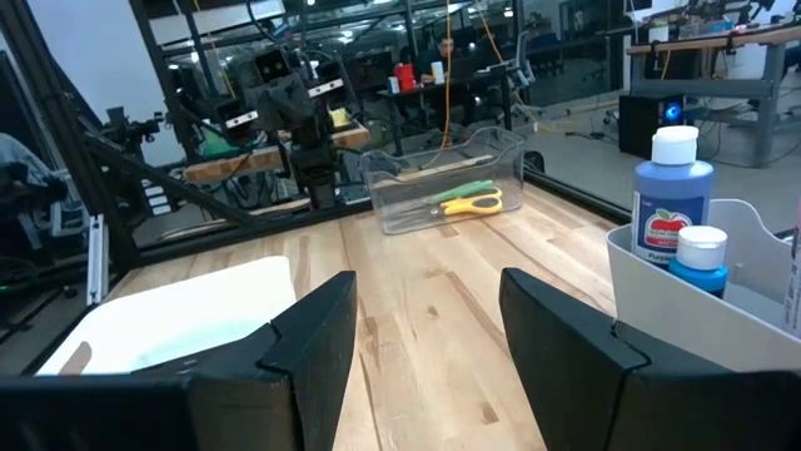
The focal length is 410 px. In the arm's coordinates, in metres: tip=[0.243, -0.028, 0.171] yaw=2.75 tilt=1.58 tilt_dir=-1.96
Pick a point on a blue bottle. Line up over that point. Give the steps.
Blue bottle: at (671, 177)
Going straight down, the gripper lands: below the image
Gap right in the image ≈ 0.176 m
Gap up in the image ≈ 0.190 m
Image right, in the arm's axes = (cos(yaw), sin(yaw)) = (cos(2.75), sin(2.75)) = (-0.924, 0.382)
Image up, in the arm's axes = (-sin(yaw), cos(yaw)) = (-0.382, -0.924)
Move = gap right × image right + gap up × image up = 0.176 × (-0.924, 0.382) + 0.190 × (-0.382, -0.924) = (-0.235, -0.108) m
Target = tip + move = (0.243, -0.028) + (-0.235, -0.108) = (0.008, -0.136) m
Distance to move = √((-0.235)² + (-0.108)²) = 0.259 m
Lined up before moving (within 0.02 m)? 0.259 ≥ 0.02, so no
